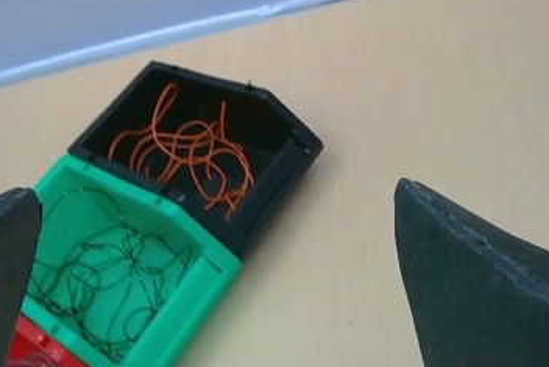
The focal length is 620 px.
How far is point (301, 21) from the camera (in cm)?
67.4
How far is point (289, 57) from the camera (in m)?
0.639
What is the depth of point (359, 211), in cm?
48.2
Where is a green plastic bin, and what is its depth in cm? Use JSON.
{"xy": [130, 274], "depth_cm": 50.9}
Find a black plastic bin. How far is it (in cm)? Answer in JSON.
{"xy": [275, 139], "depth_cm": 51.4}
